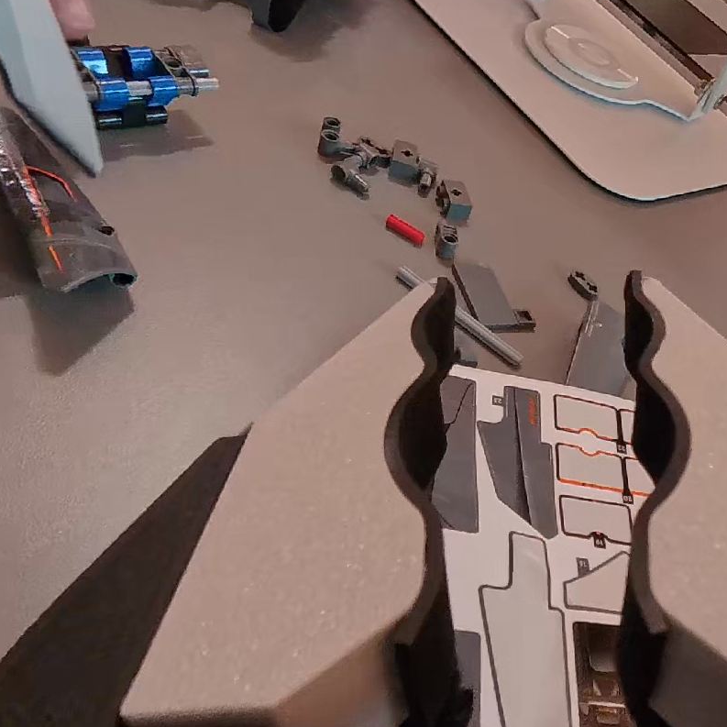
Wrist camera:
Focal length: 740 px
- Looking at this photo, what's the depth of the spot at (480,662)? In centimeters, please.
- 17.9 cm
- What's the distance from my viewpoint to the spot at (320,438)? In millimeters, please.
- 96 mm
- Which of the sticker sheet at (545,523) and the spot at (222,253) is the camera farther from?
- the spot at (222,253)
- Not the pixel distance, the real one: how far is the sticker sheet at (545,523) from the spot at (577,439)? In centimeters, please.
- 3.4 cm
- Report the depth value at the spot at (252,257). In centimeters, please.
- 26.4 cm
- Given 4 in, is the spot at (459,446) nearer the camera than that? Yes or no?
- no
